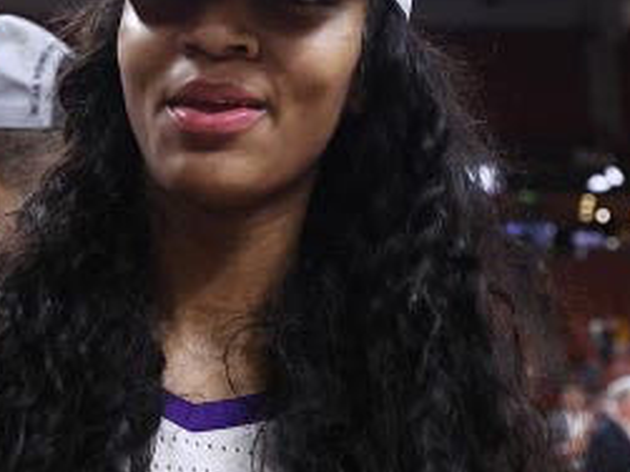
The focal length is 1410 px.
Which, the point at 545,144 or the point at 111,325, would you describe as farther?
the point at 545,144

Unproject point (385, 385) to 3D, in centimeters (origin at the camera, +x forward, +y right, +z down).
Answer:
(137, 7, 14)

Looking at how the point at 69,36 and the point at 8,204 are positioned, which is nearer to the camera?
the point at 69,36

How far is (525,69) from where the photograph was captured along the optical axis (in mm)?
24114

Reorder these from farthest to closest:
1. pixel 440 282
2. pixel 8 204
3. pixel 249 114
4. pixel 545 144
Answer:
pixel 545 144 > pixel 8 204 > pixel 440 282 > pixel 249 114

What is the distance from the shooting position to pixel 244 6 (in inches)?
47.8

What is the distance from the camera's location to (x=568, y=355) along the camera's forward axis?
176 cm

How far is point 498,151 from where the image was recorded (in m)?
1.72

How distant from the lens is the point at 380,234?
1488 mm

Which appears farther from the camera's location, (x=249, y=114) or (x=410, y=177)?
(x=410, y=177)

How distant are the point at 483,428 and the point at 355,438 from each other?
5.8 inches

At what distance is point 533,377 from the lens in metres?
1.59

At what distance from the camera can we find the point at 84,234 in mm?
1396

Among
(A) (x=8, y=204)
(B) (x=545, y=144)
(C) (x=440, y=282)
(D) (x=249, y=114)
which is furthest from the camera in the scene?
(B) (x=545, y=144)

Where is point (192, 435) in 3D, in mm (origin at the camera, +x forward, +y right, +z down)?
(1270, -111, 181)

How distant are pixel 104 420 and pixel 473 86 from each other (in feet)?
2.24

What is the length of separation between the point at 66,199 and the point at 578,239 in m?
25.4

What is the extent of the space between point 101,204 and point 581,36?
22734 millimetres

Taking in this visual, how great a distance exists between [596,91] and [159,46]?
23540 mm

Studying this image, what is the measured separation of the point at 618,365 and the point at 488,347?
20.2 meters

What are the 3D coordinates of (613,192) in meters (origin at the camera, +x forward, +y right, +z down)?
(25.22, 5.10, -0.76)

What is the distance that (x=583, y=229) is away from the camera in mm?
27384

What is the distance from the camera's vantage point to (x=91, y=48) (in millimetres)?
1504
